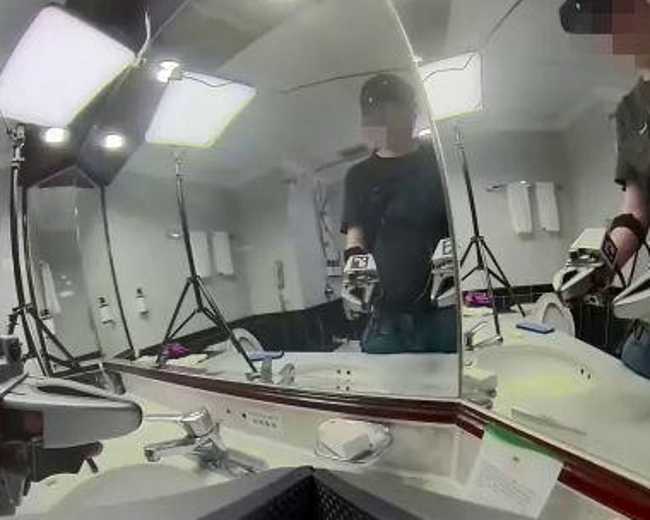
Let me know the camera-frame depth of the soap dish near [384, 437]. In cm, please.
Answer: Looking through the camera, the soap dish near [384, 437] is about 29.1 centimetres away.
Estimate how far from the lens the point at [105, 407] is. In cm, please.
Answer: The camera sees the point at [105, 407] at a depth of 12.8 centimetres.
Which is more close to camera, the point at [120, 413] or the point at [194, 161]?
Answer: Measured from the camera, the closer of the point at [120, 413] and the point at [194, 161] is the point at [120, 413].
